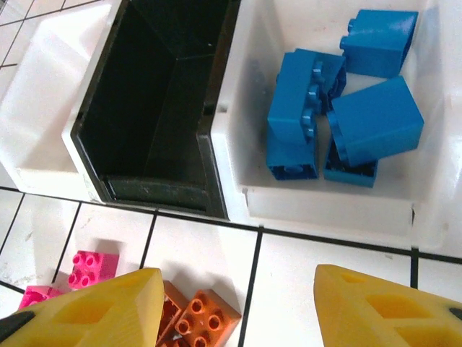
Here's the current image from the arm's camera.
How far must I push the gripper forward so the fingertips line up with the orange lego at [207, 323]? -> Approx. 0.054 m.
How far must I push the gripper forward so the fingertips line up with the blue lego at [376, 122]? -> Approx. 0.079 m.
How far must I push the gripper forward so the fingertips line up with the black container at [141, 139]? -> Approx. 0.187 m.
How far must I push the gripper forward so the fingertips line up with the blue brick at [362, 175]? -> Approx. 0.090 m.
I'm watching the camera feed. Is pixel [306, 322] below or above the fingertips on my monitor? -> Below.
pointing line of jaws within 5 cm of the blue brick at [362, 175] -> No
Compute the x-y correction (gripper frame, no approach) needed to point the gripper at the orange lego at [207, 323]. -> 0.017 m to the left and 0.095 m down.
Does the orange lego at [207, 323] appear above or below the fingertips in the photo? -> Below.
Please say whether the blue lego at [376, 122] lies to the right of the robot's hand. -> Yes
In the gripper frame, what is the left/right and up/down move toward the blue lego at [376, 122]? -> 0.075 m to the right and 0.031 m up.
